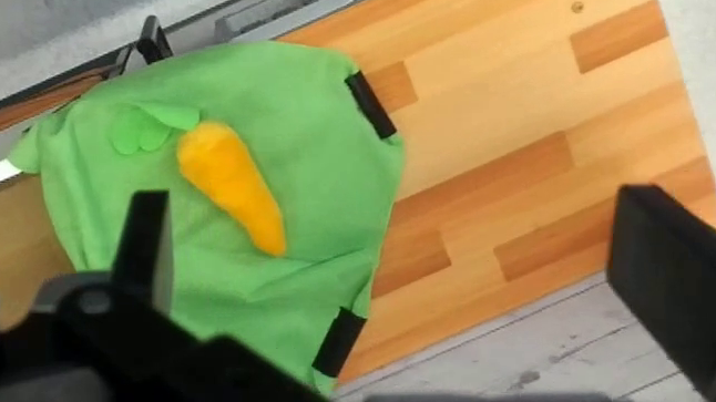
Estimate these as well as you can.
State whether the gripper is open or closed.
The gripper is open, with its fingers far apart.
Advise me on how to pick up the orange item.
Close the gripper gently around its middle, taking care not to pinch the cloth beneath it.
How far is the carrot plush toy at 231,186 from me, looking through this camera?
approximately 51.5 centimeters
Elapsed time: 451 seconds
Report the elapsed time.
451 seconds
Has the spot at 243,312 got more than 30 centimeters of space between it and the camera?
yes
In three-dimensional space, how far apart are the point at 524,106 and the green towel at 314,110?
approximately 14.5 centimeters
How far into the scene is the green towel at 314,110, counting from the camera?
approximately 53.8 centimeters
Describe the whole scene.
A soft orange carrot with a green leafy top lies on a green cloth that has black strips along its edge. The cloth is spread over a wooden surface with a striped, block-like grain. Dark gripper parts show at the left and right of the view.
